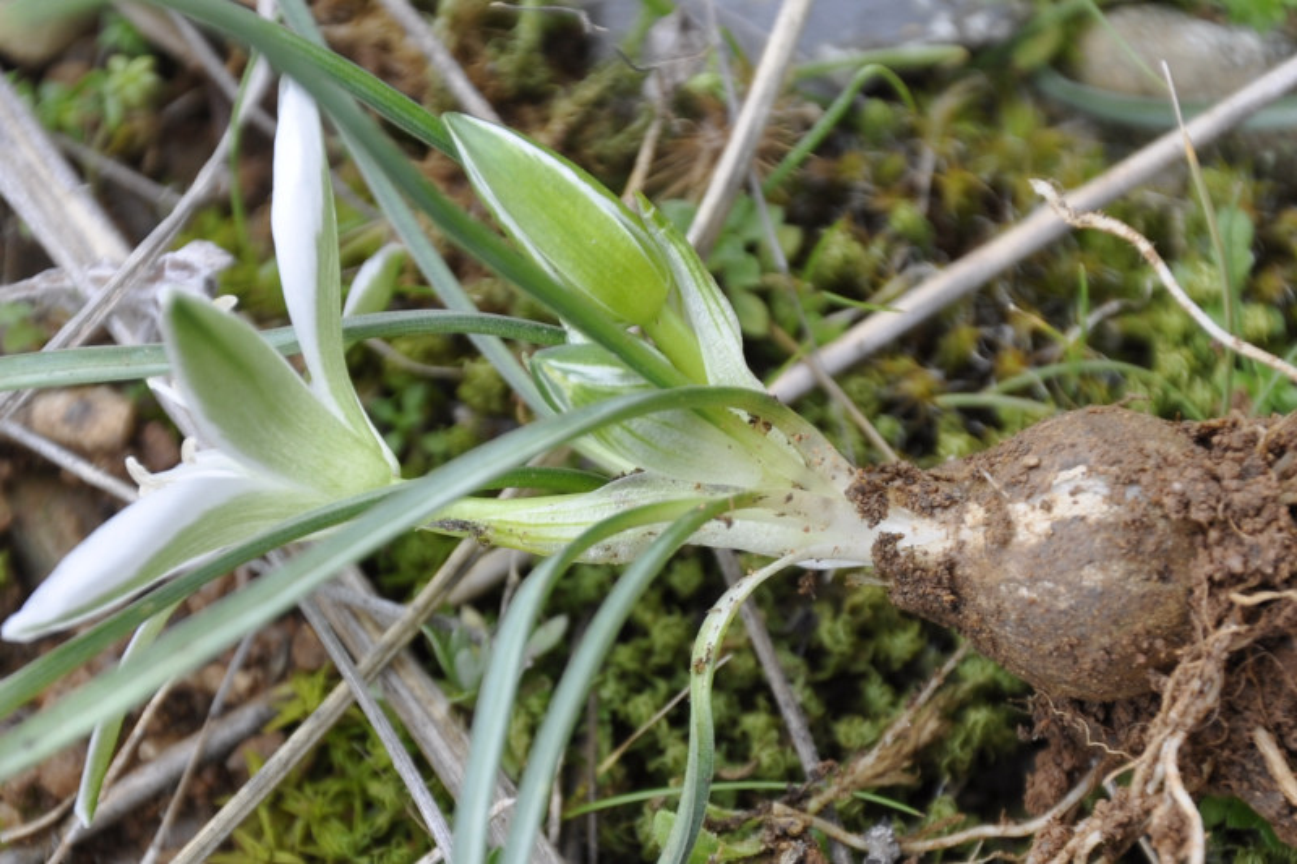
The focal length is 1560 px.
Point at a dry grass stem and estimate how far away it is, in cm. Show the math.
Location: (380, 725)
Edge pixels: (308, 598), (448, 848)
Apparent span = sqrt((448 - 308)**2 + (848 - 598)**2) = 287 px
True span ~ 1.9 cm
Depth = focal length * true span / apparent span = 1560 * 1.9 / 287 = 10.3 cm
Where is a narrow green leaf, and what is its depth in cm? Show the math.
Location: (111, 730)
Edge pixels: (78, 819), (171, 607)
Apparent span = sqrt((171 - 78)**2 + (819 - 607)**2) = 232 px
True span ~ 1.3 cm
Depth = focal length * true span / apparent span = 1560 * 1.3 / 232 = 8.7 cm
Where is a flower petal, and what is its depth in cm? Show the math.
Location: (313, 256)
Edge pixels: (284, 78), (394, 470)
Apparent span = sqrt((394 - 284)**2 + (470 - 78)**2) = 407 px
True span ~ 2.1 cm
Depth = focal length * true span / apparent span = 1560 * 2.1 / 407 = 8.0 cm
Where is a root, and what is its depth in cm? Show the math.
Location: (1161, 769)
Edge pixels: (1087, 859), (1232, 626)
Apparent span = sqrt((1232 - 1087)**2 + (859 - 626)**2) = 274 px
True span ~ 1.5 cm
Depth = focal length * true span / apparent span = 1560 * 1.5 / 274 = 8.5 cm
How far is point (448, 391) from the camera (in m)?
0.124
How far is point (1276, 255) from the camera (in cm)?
11.8
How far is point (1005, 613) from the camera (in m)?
0.090
